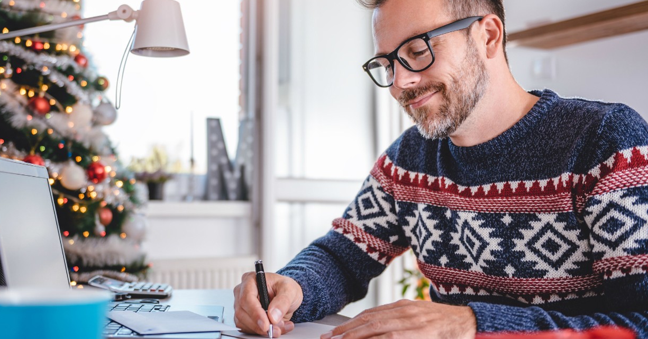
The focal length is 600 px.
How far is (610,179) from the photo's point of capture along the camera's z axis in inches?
38.1

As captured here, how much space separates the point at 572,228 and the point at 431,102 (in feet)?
1.20

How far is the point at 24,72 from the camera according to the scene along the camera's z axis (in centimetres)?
197

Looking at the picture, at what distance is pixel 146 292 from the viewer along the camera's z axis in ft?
4.10

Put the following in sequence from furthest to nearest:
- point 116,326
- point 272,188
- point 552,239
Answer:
1. point 272,188
2. point 552,239
3. point 116,326

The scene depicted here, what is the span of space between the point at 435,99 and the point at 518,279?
0.39 metres

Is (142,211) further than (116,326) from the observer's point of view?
Yes

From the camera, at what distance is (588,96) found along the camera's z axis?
2.43m

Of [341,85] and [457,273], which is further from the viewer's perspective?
[341,85]

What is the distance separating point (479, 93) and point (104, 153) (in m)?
1.44

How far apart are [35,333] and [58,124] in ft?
5.79

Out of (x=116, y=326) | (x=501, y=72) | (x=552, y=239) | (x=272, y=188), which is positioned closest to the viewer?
(x=116, y=326)

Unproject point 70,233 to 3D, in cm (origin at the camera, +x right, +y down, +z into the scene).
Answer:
(-85, 21, 200)

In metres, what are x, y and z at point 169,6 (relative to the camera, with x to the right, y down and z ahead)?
(-0.32, -0.34, 1.24)

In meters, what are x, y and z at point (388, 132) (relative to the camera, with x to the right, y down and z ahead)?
(0.35, -0.20, 3.29)

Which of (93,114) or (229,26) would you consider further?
(229,26)

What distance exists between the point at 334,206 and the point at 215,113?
2.57ft

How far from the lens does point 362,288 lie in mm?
1324

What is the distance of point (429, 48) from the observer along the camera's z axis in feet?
3.83

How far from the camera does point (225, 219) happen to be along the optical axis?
9.94ft

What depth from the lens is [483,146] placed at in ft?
3.90

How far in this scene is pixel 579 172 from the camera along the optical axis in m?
1.05

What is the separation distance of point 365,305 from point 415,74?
231 centimetres
